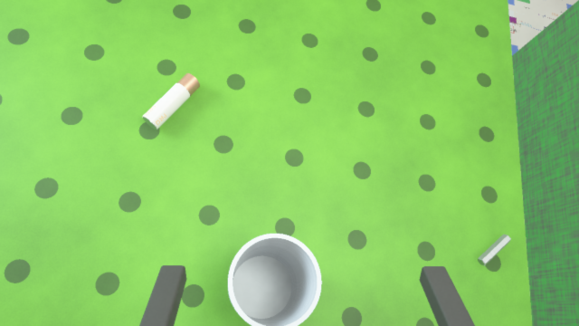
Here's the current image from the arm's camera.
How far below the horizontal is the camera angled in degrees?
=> 68°
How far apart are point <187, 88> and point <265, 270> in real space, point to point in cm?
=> 15.0 centimetres
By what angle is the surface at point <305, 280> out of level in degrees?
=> 87°
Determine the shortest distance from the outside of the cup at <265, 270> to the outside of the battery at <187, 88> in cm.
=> 11.6 centimetres
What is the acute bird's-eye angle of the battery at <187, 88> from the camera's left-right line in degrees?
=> 54°
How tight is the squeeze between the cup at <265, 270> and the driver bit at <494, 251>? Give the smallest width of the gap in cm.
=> 15.0 centimetres
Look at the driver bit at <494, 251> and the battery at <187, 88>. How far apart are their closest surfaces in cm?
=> 26.1 centimetres
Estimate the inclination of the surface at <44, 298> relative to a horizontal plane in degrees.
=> 0°
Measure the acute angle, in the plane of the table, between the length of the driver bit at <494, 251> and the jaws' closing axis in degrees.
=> 37°
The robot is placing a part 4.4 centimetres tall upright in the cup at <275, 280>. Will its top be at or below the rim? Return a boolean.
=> True
